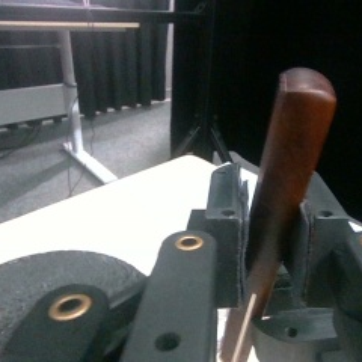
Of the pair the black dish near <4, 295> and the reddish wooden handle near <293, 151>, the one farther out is the black dish.
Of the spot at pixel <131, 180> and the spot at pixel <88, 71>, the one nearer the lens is the spot at pixel <131, 180>.
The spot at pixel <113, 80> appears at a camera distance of 235.8cm.
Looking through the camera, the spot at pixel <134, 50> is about 236.2cm away.
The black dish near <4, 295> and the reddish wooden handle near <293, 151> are 33.5cm apart.
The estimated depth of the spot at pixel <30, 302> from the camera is 32.8cm.
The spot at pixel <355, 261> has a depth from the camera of 6.3cm.
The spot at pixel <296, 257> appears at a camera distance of 8.2cm.
